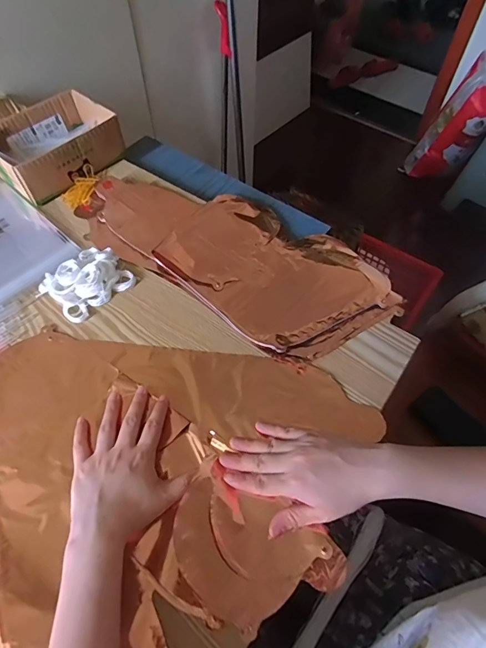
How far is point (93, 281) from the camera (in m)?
0.512
